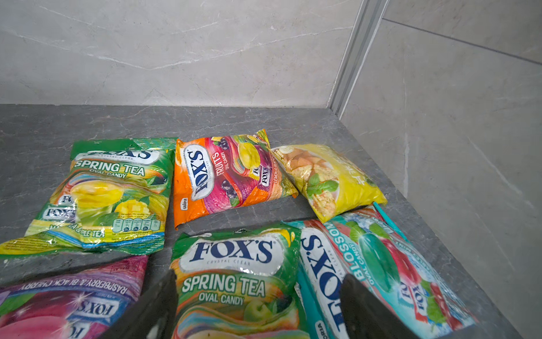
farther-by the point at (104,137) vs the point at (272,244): 12.8 cm.
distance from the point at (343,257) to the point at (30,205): 35.9 cm.
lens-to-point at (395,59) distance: 38.5 cm.
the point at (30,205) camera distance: 21.2 cm.
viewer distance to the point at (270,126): 40.3 cm.
